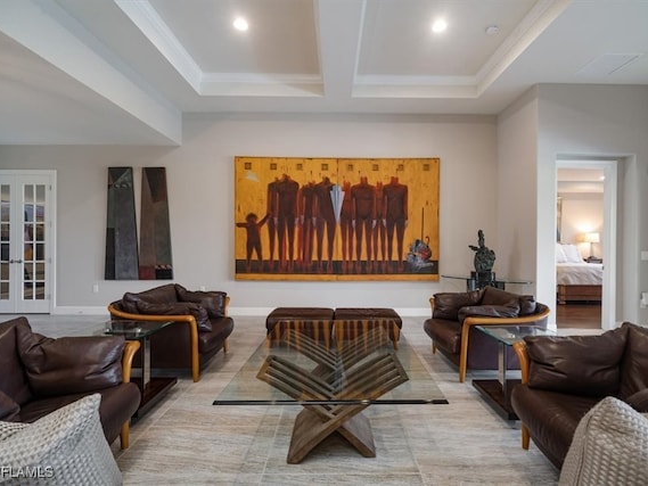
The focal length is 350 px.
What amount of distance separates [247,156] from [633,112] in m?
5.69

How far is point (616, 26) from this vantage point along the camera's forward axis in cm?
336

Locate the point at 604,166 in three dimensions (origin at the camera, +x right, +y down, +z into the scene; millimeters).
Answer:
(4039, -1099, 4827)

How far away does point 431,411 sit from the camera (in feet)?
8.68

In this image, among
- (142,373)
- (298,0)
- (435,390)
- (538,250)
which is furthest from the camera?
(538,250)

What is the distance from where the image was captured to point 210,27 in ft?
13.0

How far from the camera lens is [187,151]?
5.97 m

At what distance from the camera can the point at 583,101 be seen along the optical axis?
4584 mm

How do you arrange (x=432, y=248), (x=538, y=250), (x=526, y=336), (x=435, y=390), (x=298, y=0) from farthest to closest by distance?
(x=432, y=248) → (x=538, y=250) → (x=298, y=0) → (x=526, y=336) → (x=435, y=390)

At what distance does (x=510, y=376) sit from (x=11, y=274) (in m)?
7.71

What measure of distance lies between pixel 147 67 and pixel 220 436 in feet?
13.9

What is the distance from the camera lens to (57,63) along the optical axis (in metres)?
3.31

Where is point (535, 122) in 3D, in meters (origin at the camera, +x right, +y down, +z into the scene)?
(2.90, -1.65, 4.62)

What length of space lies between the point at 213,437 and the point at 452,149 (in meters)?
5.36

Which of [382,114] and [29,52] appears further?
[382,114]

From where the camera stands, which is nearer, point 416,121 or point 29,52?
point 29,52

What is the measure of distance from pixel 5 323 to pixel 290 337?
1894mm

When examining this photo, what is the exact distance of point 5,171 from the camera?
616 cm

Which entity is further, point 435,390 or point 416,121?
point 416,121

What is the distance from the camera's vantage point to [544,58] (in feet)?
13.0

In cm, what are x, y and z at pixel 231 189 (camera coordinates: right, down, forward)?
(-154, -90, 594)

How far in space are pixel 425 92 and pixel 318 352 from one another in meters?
4.25

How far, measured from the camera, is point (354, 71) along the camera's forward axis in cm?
440
